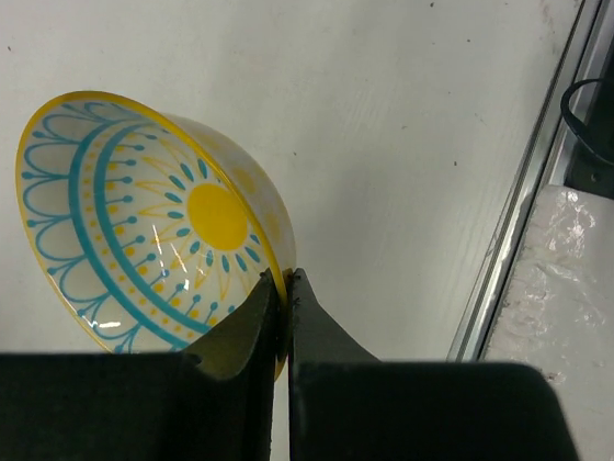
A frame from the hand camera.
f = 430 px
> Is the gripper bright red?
Black
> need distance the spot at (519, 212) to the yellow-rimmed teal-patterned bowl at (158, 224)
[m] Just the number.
0.240
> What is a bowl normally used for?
Holding food
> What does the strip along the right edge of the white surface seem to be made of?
It seems to be made of shiny metal.
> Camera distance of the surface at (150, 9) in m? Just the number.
0.383
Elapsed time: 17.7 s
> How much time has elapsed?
17.7 seconds
